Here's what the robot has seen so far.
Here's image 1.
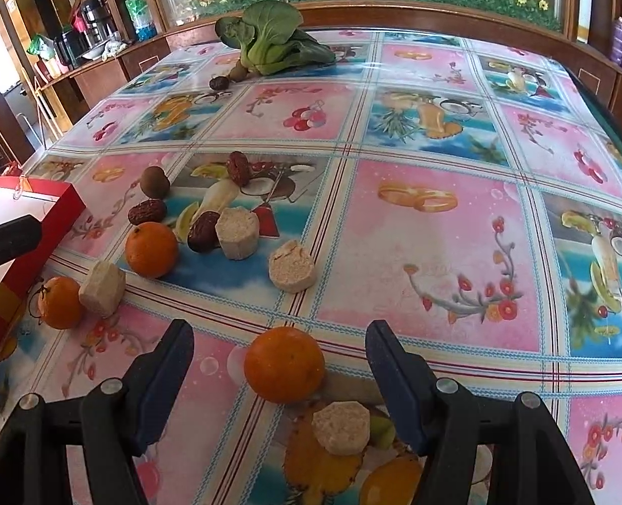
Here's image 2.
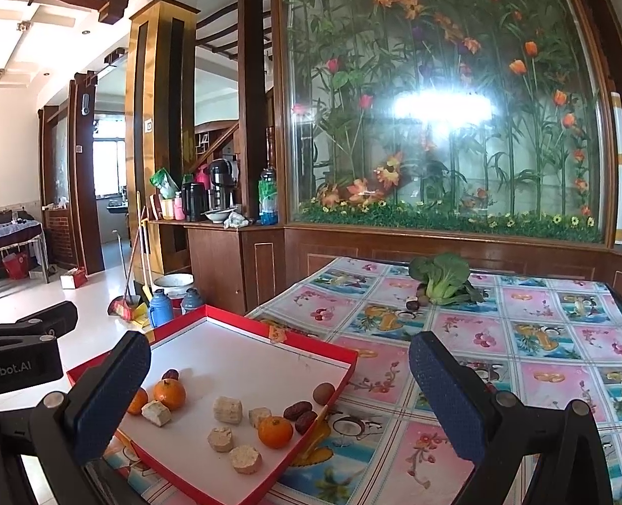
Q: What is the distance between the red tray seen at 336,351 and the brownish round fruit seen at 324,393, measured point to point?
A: 0.080 m
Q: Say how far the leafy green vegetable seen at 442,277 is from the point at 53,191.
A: 4.848 m
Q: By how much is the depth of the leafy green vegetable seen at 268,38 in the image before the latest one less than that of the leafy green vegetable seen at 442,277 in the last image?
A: 0.241 m
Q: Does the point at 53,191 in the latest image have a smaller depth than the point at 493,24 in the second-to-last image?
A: no
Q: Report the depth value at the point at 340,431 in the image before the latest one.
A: 0.101 m
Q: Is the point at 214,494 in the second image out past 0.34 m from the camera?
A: no
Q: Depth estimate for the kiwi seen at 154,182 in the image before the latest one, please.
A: 0.202 m
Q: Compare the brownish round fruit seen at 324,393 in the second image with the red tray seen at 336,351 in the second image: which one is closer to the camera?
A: the brownish round fruit
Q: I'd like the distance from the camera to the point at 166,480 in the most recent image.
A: 0.184 m
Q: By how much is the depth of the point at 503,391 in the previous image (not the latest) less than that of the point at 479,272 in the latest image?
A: 0.558 m
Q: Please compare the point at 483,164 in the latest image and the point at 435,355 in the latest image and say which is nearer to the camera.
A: the point at 435,355 in the latest image
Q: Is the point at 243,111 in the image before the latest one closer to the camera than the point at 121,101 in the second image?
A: yes
